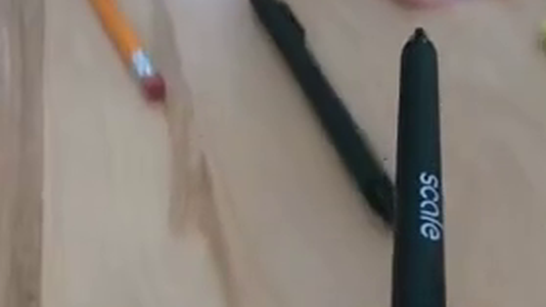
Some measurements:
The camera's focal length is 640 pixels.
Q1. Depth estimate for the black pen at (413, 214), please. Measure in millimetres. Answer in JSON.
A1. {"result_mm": 116}

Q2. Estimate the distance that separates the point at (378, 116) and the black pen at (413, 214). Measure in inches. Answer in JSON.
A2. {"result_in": 4.1}

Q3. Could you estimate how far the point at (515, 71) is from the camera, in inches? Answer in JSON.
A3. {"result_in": 9.4}

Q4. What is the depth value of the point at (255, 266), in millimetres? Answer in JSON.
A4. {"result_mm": 169}

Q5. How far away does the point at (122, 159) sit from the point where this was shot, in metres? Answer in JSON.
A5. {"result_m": 0.203}

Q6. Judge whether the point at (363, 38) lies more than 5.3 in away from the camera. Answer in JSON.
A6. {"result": true}

